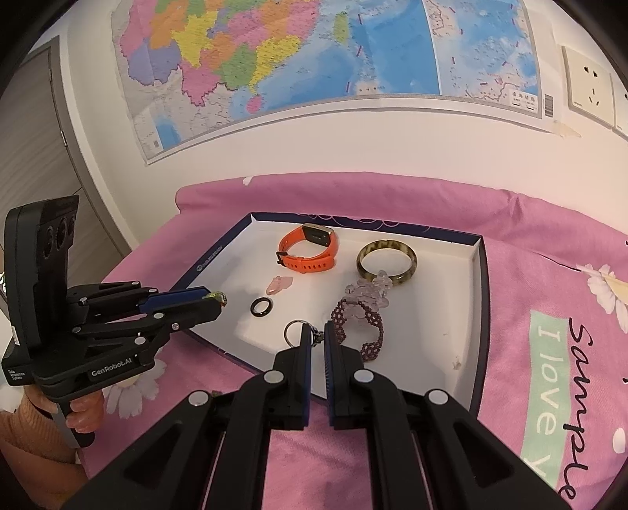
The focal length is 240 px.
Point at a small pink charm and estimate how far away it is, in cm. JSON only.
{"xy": [280, 282], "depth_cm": 24.4}
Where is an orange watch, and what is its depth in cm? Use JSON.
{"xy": [324, 236], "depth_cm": 26.9}
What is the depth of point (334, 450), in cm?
12.6
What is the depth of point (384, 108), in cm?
24.5
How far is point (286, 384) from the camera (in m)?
0.073
